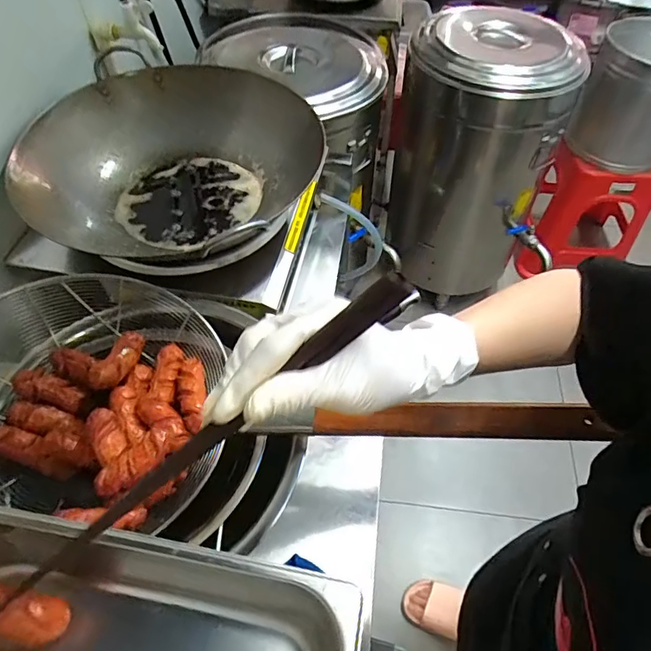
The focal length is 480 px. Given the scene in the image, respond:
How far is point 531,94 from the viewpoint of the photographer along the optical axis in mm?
1016

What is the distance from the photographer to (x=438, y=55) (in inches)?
42.25

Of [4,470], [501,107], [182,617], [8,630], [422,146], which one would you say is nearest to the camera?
[8,630]

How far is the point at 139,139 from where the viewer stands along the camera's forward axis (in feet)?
2.86

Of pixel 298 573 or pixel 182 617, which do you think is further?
pixel 182 617

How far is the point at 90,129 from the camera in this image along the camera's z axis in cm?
82.5

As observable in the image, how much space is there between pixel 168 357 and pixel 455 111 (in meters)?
0.89

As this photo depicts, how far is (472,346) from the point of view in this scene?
1.076 ft

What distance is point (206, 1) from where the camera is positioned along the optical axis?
1.32 metres

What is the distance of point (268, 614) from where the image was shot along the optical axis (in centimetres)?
38.5

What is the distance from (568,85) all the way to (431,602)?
1.25m

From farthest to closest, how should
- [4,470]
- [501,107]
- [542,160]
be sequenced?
[542,160], [501,107], [4,470]

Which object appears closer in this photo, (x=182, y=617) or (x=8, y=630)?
(x=8, y=630)

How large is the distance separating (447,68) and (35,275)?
3.030 ft

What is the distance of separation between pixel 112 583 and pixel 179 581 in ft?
0.17

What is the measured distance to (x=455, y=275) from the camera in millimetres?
1750

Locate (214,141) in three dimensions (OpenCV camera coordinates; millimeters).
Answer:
(-204, -340, 884)

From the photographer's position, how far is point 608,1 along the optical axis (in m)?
2.08

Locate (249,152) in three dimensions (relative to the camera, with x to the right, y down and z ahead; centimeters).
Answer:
(-13.8, -31.5, 86.7)

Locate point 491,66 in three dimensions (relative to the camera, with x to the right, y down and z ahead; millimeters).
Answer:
(369, -577, 1021)

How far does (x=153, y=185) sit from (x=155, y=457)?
1.701 feet

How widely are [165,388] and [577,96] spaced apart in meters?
1.10
